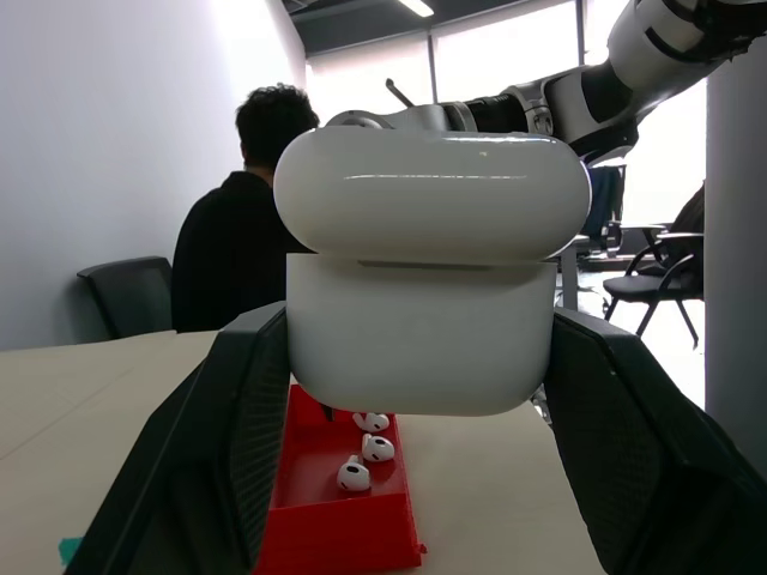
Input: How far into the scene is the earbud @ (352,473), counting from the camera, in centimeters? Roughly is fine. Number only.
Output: 28
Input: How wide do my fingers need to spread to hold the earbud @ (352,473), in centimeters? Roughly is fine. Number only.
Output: 2
